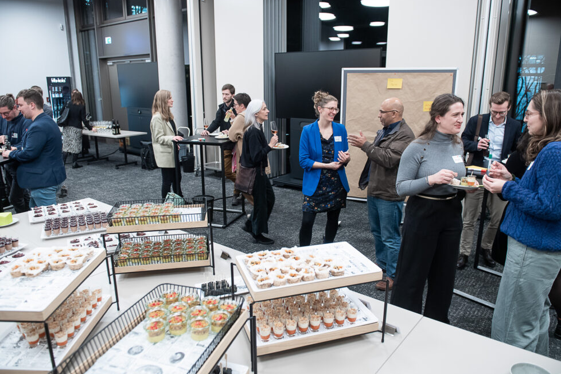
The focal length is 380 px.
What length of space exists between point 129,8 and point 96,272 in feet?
27.9

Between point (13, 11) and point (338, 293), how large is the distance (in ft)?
35.3

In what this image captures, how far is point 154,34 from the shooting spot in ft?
27.2

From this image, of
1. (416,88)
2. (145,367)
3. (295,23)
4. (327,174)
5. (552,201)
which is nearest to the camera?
(145,367)

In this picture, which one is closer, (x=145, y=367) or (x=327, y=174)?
(x=145, y=367)

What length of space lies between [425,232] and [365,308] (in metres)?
0.71

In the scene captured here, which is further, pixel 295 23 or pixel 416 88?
pixel 295 23

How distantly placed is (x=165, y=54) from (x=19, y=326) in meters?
6.72

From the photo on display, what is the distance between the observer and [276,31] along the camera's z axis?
5.98m

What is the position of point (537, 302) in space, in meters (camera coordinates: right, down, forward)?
(1.24, 0.56, 1.80)

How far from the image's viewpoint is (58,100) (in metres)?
9.94

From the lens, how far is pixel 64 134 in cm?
728

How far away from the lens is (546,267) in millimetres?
1739

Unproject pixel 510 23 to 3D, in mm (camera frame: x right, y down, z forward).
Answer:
(2722, -1935, 4425)

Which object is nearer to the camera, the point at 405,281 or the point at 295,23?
the point at 405,281

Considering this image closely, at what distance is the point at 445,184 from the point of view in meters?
2.00

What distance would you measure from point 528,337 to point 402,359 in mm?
938

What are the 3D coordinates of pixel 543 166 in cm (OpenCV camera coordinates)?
(115, -9, 164)

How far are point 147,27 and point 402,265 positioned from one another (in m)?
8.10

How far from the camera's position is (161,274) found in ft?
6.70

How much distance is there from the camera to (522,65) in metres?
4.50

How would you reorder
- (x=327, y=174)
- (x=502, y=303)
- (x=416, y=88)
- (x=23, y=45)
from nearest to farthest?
(x=502, y=303)
(x=327, y=174)
(x=416, y=88)
(x=23, y=45)

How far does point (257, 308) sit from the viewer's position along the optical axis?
153cm
